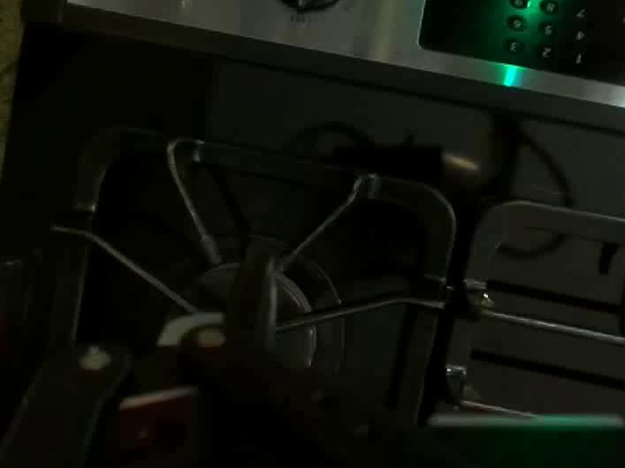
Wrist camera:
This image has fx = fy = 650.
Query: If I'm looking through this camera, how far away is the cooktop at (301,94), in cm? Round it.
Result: The cooktop at (301,94) sits about 39 centimeters away.
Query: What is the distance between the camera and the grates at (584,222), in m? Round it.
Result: It's roughly 0.37 meters from the lens.
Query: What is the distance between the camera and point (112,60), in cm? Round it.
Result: Depth: 40 centimeters.
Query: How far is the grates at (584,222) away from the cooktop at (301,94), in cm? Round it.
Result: Straight line: 18 centimeters.
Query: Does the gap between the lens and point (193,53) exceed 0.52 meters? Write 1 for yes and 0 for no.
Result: 0
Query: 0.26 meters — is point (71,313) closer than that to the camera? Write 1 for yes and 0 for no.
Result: 0
